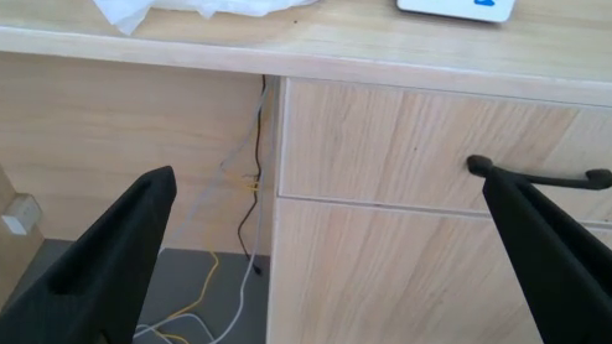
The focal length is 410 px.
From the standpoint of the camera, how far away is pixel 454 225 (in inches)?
16.11

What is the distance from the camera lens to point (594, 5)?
422 millimetres

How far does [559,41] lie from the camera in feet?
1.16

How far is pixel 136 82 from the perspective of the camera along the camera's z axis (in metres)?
0.92

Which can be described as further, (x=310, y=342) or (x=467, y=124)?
(x=310, y=342)

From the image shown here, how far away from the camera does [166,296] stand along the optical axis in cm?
121.4

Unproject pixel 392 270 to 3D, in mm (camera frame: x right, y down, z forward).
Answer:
(100, 115, 469)

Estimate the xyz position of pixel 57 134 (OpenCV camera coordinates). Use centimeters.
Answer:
(-62.9, -9.5, 103.9)

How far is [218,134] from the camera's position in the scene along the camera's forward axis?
1.00 metres

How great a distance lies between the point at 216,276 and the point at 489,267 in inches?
38.13

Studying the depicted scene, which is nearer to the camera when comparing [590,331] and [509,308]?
[590,331]

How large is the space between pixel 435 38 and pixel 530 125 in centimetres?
10.1

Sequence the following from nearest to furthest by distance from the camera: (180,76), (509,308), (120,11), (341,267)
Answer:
(120,11)
(341,267)
(509,308)
(180,76)

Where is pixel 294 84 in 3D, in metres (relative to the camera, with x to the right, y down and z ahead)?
(-0.008, -0.063, 0.305)

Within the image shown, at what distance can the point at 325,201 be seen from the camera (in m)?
0.39

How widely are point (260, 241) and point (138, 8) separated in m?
1.05

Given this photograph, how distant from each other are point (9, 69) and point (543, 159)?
1.06 meters

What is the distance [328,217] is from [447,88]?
6.65 inches

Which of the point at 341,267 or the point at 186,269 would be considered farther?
the point at 186,269

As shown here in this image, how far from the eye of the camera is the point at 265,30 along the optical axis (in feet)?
1.05

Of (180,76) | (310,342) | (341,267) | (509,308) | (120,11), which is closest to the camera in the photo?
(120,11)

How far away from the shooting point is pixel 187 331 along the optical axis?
1147 millimetres
